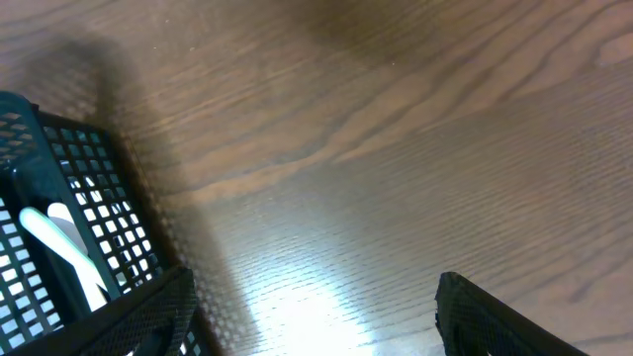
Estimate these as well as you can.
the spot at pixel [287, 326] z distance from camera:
28.7 cm
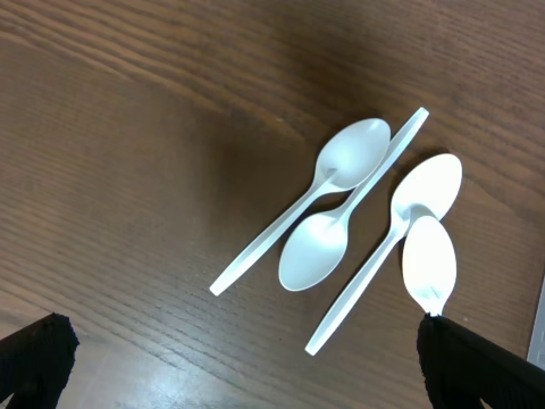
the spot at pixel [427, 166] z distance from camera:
26.5 cm
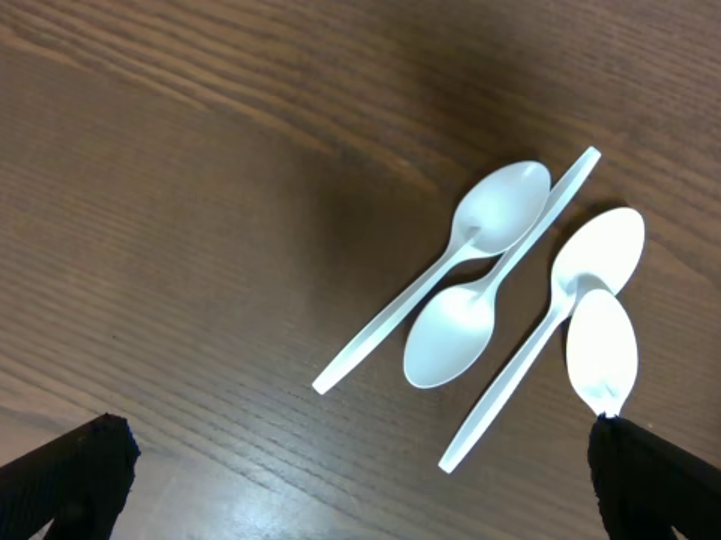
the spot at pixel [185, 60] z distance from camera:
27.9 cm
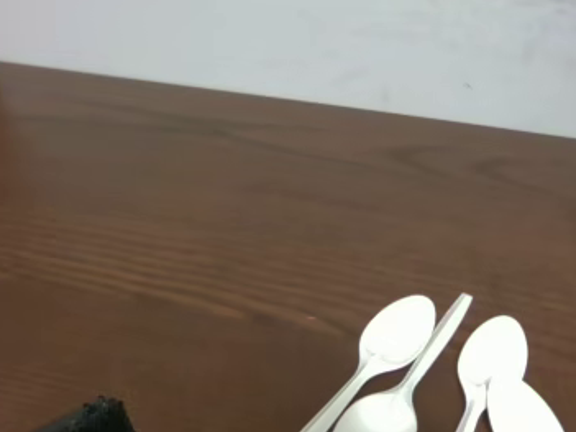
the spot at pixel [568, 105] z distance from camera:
53.9 cm
